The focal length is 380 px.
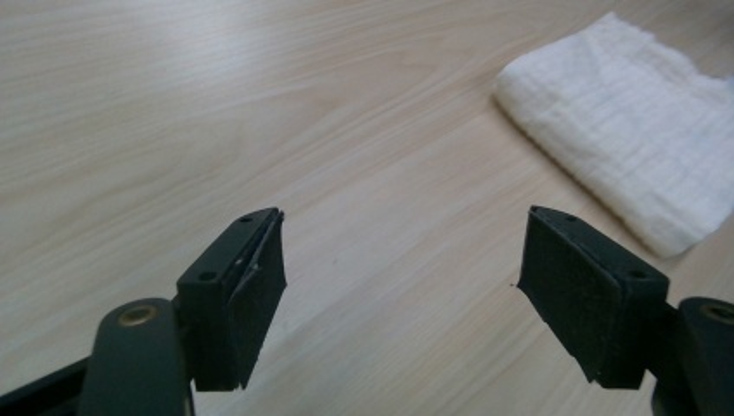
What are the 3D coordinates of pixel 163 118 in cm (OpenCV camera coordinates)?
(-10.6, -4.7, 19.5)

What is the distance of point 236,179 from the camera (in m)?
0.184

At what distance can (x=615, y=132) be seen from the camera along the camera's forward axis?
0.222 meters

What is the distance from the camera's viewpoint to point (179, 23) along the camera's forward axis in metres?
0.233

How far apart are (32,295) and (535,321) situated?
8.33 inches

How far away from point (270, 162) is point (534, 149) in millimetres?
159

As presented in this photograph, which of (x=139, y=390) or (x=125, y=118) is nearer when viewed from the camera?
(x=139, y=390)

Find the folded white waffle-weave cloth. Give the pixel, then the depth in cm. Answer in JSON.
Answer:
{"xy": [624, 160], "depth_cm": 21.5}

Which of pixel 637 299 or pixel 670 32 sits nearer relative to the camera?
pixel 637 299

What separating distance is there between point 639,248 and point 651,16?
276 millimetres

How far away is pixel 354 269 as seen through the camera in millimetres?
172

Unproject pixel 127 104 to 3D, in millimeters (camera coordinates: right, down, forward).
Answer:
(-126, -54, 195)

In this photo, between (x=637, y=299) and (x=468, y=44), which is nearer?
(x=637, y=299)

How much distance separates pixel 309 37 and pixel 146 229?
0.522ft

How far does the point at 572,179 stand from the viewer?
22.6 centimetres

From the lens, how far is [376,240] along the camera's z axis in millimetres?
182

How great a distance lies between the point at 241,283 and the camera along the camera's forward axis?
0.236ft

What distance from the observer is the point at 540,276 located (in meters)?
0.093
